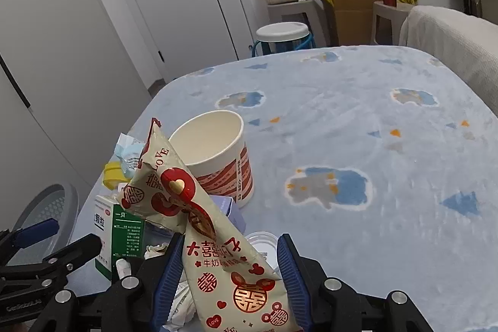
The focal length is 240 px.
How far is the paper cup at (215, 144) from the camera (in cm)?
23.5
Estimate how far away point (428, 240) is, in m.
0.145
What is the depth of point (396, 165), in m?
0.205
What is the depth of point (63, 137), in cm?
57.1
